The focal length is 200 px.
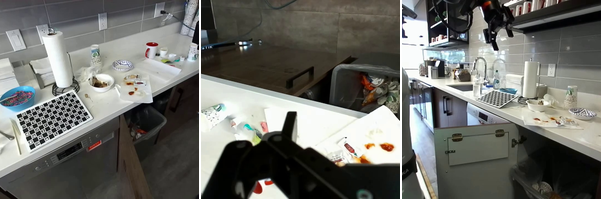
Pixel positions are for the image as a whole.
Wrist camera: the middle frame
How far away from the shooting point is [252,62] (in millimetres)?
1114

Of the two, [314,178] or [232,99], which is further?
[232,99]

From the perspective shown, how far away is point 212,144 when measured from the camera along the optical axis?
3.334 ft

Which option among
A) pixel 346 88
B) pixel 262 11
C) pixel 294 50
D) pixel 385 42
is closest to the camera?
pixel 346 88

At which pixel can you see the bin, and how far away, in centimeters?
[345, 83], 94.8 centimeters

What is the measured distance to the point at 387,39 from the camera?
1201 millimetres

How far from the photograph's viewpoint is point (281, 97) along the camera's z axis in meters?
0.691

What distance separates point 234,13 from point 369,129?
62.88 inches

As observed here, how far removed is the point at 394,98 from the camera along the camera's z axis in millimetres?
975

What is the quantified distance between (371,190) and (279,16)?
5.274 ft

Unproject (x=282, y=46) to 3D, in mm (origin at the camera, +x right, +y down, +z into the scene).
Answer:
(-129, -396, 1525)

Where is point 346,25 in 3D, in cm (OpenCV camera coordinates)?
(29.6, -48.0, 129.5)

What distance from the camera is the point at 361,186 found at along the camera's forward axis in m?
0.071

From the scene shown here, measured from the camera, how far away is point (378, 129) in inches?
21.41

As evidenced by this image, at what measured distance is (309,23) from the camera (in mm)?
1424

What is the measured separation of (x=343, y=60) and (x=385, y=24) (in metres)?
0.331

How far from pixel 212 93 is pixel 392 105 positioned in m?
0.831

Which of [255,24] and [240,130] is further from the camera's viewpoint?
[255,24]

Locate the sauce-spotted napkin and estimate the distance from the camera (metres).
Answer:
[388, 132], 0.533 metres
